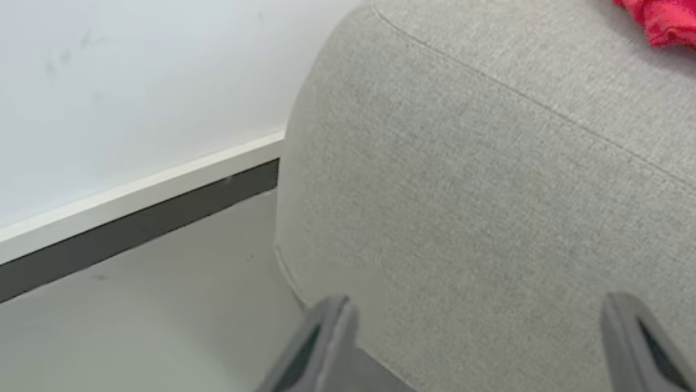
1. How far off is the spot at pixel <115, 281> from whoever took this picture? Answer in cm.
58.3 cm
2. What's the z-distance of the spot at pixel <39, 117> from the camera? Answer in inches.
19.6 in
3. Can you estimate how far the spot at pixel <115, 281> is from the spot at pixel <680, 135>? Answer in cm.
48.5 cm
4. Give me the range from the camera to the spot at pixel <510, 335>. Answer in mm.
330 mm
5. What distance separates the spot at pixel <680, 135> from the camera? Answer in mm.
281 mm
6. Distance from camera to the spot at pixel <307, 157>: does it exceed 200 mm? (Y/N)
Y
